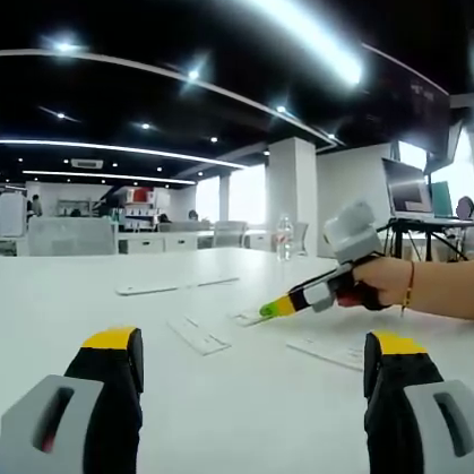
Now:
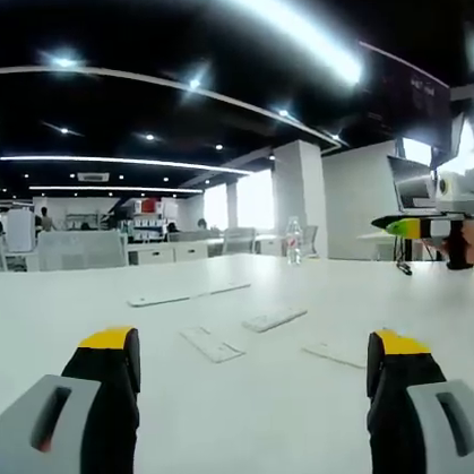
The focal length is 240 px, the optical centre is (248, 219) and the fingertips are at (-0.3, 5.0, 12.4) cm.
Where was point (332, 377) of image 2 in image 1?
[319, 374]
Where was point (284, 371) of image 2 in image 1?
[269, 366]
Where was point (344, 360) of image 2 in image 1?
[329, 357]
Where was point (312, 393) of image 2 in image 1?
[297, 388]
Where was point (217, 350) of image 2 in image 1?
[204, 342]
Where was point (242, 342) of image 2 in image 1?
[229, 335]
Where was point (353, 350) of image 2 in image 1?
[338, 348]
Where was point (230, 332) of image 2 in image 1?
[217, 324]
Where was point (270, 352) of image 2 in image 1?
[257, 346]
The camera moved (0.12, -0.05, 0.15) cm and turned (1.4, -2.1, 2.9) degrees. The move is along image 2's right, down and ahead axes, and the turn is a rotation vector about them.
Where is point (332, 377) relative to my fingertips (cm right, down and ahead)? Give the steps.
Same point in image 1: (319, 374)
Lens distortion: too large to triangulate
Depth ≈ 17.8 cm
Right of the camera ≈ 7.8 cm
Down from the camera ≈ 14.7 cm
Offset = (right, down, depth) - fingertips = (7.8, 14.7, 17.8) - (-0.3, 5.0, 12.4) = (8.1, 9.7, 5.4) cm
Between the fingers? no
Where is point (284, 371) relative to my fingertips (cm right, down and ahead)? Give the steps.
Same point in image 1: (269, 366)
Lens distortion: too large to triangulate
Depth ≈ 20.0 cm
Right of the camera ≈ 3.6 cm
Down from the camera ≈ 15.0 cm
Offset = (right, down, depth) - fingertips = (3.6, 15.0, 20.0) - (-0.3, 5.0, 12.4) = (3.9, 10.0, 7.6) cm
Between the fingers? no
